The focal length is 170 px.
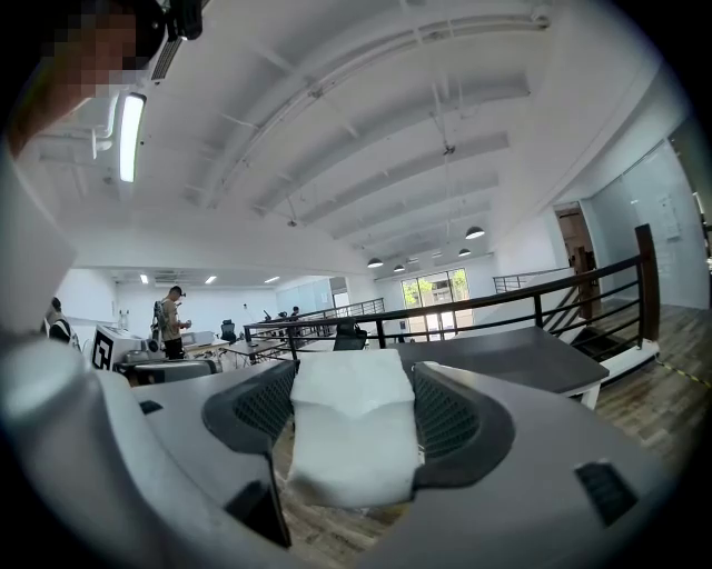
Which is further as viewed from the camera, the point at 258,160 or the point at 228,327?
the point at 228,327

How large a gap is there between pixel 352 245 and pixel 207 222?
519.5 centimetres

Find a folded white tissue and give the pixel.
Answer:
(349, 435)

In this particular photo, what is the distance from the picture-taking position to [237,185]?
2.604 m

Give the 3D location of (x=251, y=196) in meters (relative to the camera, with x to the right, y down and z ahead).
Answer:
(-2.300, -1.931, 3.108)

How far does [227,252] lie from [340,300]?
14.273ft

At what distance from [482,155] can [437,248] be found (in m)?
4.755

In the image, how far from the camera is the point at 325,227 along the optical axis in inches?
219.50

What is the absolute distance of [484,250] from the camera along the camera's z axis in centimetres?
634.8

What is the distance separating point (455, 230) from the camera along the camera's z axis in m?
6.378

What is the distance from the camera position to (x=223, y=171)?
198.6 centimetres

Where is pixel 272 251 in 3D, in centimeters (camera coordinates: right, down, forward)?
(-217.6, -82.6, 402.3)

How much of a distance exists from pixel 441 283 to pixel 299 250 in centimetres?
600.8

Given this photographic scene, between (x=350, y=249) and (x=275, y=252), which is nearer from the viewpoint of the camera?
(x=275, y=252)

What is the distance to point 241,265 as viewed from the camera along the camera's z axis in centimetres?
333.3

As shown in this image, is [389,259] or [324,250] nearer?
[324,250]

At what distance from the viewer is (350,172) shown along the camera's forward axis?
10.754 feet

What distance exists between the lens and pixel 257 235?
3.712 meters
